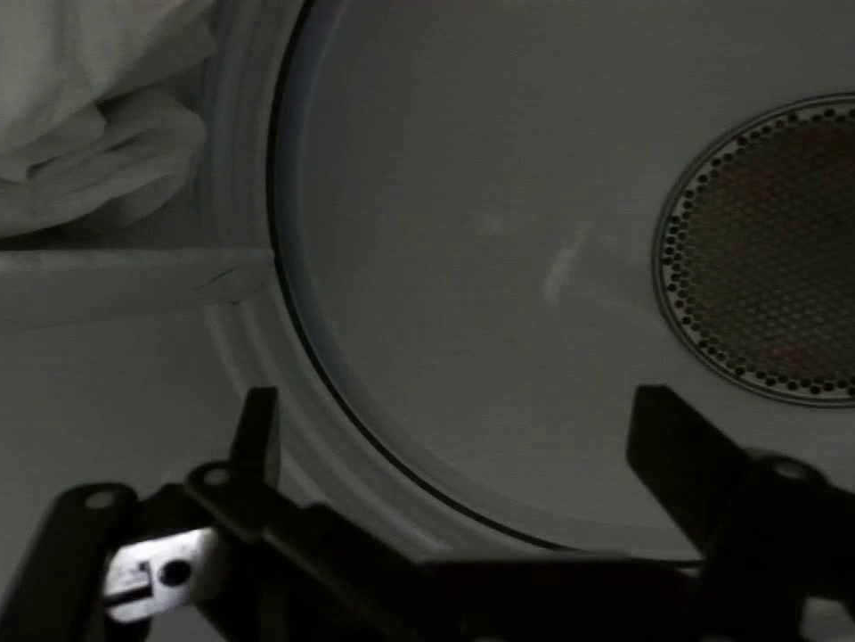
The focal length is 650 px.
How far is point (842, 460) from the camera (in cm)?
47.0
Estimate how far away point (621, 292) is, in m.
0.518
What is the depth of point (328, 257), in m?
0.610
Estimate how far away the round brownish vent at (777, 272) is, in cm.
46.3
